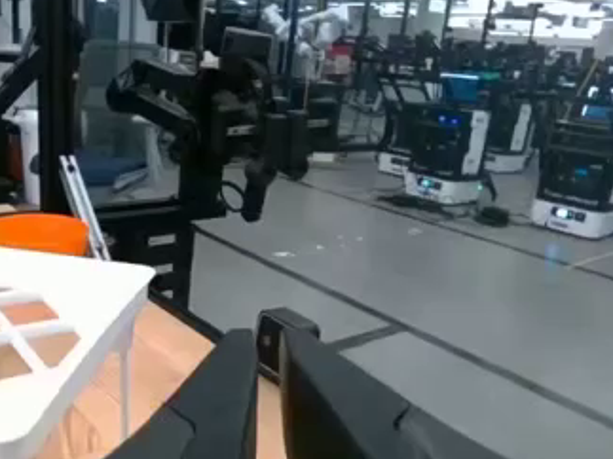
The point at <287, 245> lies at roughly 348.2 centimeters from the camera.
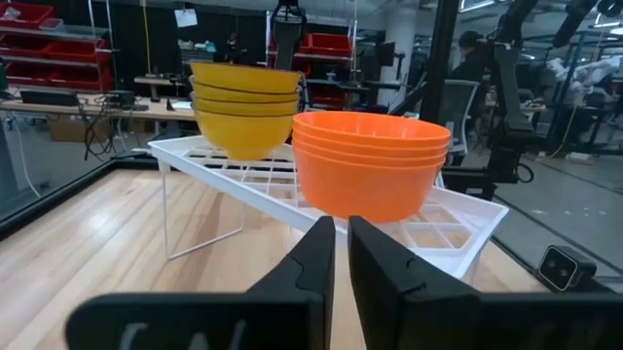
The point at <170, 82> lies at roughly 357.0 centimeters from the camera.
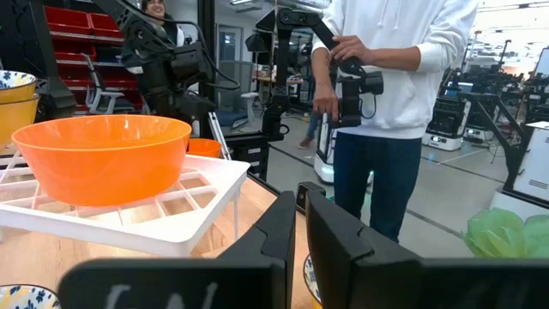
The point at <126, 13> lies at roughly 51.8 centimeters from the camera.
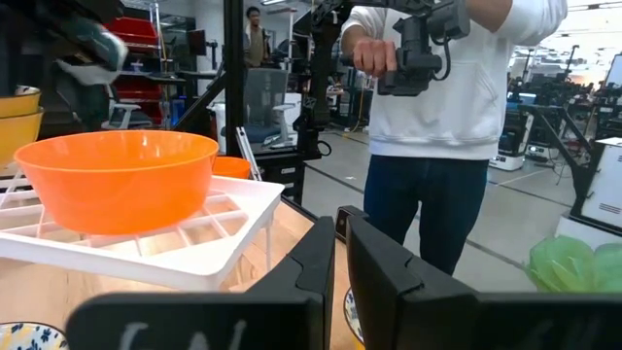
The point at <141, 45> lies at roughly 349.0 centimeters from the camera.
